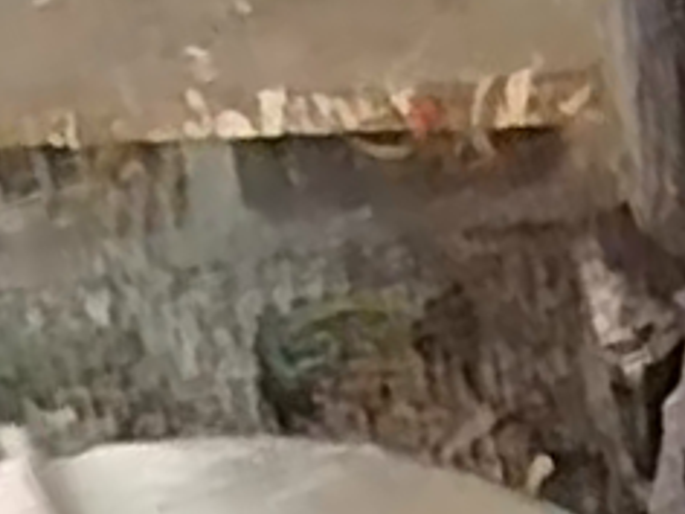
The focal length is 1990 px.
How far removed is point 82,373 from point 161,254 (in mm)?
191

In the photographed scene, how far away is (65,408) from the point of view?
1.075 m

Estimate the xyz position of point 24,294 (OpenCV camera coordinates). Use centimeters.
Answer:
(-15.4, 1.8, 97.5)

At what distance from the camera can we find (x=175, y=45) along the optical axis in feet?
2.340

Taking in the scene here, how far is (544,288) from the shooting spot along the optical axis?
98.1 cm

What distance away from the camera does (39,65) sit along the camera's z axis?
2.349 feet

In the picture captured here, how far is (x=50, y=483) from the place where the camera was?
0.696 metres

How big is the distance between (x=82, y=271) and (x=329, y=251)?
0.117m

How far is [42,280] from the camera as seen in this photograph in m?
0.945

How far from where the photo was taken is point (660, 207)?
1.491m

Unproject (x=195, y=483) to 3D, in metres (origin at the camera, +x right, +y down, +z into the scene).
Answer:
(-0.051, 0.079, 0.698)

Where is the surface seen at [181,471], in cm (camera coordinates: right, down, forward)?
(-5.6, 7.5, 70.2)

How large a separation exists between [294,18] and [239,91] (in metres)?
0.043

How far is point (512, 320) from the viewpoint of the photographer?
0.992 meters

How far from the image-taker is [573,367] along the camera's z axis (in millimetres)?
1013
